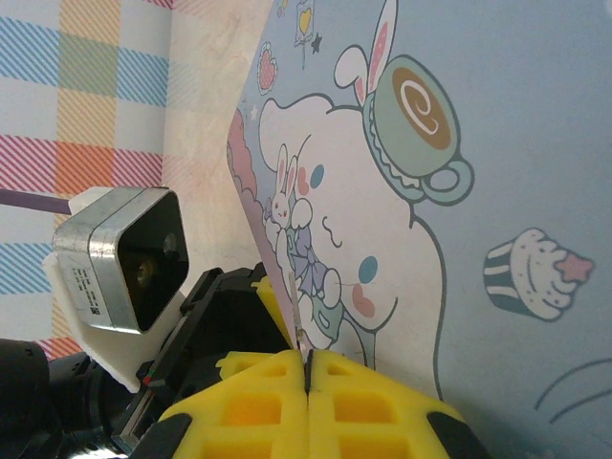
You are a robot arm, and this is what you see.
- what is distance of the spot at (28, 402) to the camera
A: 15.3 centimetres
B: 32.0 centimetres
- A
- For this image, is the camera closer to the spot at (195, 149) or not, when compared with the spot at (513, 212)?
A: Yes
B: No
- B
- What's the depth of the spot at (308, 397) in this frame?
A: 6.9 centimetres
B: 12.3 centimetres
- A
